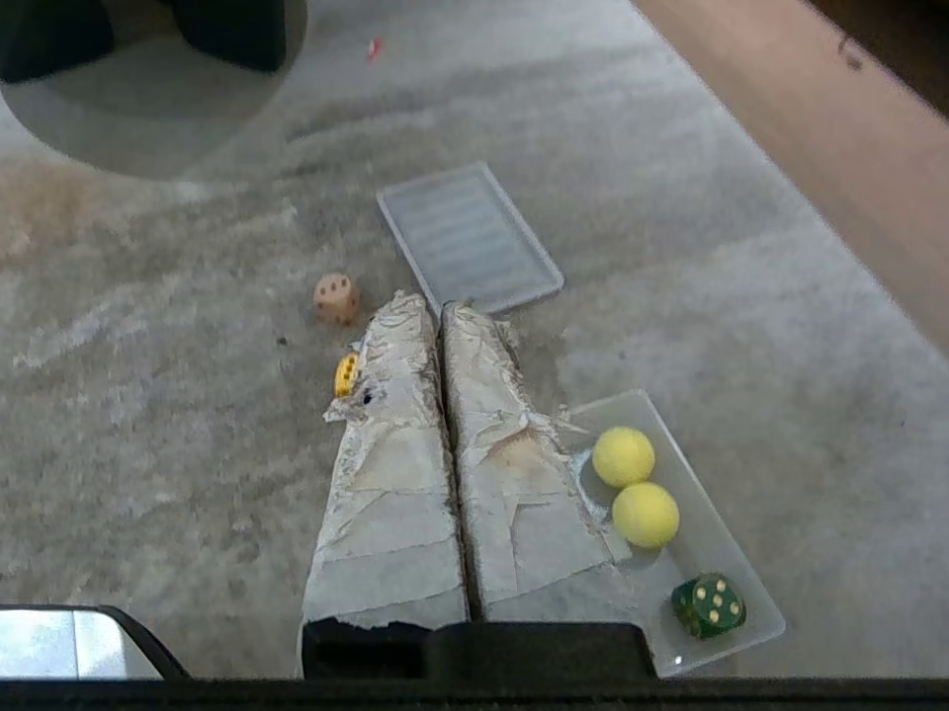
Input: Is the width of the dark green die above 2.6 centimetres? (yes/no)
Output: Yes
